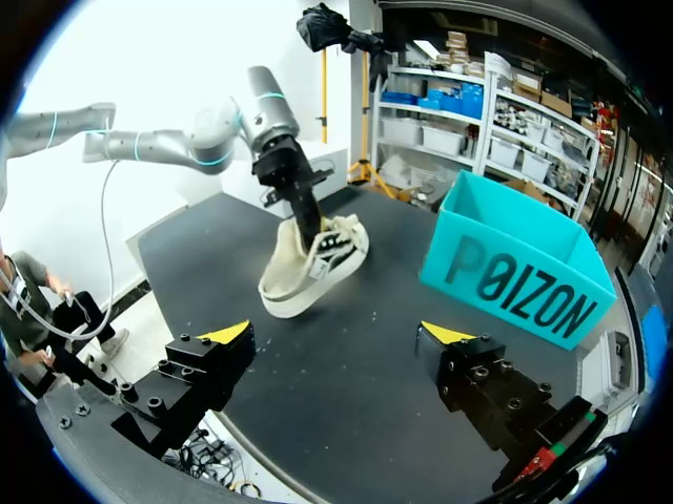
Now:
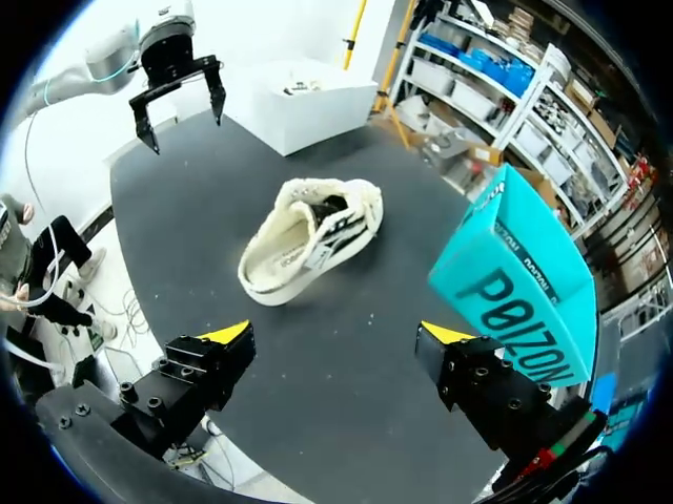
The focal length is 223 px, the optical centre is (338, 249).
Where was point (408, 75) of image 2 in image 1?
[381, 137]
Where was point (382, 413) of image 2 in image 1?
[405, 394]
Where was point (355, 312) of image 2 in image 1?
[360, 312]
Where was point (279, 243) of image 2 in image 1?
[289, 267]
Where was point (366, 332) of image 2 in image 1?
[373, 325]
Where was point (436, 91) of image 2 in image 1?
[409, 143]
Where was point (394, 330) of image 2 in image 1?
[398, 320]
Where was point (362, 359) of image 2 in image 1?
[373, 347]
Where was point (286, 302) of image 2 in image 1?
[300, 313]
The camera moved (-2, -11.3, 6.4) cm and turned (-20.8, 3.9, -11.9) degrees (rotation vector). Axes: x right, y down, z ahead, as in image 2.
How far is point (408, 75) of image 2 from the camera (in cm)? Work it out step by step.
Match in image 1: (381, 137)
Lens distortion: too large to triangulate
Estimated depth ≈ 166.5 cm
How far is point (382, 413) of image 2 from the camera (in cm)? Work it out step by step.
Match in image 1: (405, 394)
Lens distortion: too large to triangulate
Estimated depth ≈ 23.4 cm
